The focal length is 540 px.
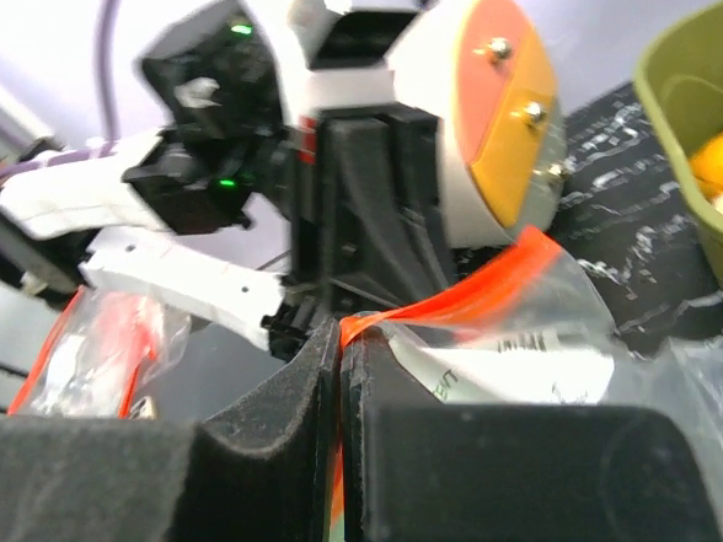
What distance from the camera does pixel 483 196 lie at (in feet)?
1.50

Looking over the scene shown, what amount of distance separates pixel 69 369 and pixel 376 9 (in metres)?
0.90

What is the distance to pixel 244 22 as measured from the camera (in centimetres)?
26.6

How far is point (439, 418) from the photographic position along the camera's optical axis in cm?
3.4

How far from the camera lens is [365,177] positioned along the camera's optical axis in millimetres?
230

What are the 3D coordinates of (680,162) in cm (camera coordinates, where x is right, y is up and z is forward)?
(20.2, 6.9, 33.0)

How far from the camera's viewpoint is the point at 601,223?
0.55 meters

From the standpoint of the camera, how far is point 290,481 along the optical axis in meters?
0.07

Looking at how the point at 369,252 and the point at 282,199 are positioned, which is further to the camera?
the point at 282,199

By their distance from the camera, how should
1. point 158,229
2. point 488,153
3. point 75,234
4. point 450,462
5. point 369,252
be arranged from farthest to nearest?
point 75,234
point 488,153
point 158,229
point 369,252
point 450,462

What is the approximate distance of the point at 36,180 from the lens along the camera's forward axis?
0.43 meters

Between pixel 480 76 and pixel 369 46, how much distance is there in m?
0.26

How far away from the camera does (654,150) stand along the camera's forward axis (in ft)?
1.89

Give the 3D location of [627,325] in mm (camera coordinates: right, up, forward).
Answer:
(236, -48, 466)

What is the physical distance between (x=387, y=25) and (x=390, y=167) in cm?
5.9

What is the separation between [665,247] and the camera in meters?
0.49

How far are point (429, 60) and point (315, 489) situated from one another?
0.42m

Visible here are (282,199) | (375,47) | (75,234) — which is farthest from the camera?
(75,234)

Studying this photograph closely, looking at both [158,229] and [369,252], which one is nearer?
[369,252]

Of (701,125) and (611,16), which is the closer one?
(701,125)

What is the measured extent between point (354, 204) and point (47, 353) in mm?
922

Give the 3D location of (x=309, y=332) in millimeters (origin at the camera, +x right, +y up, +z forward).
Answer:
(-47, -56, 487)

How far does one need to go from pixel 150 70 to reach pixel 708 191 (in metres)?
0.43
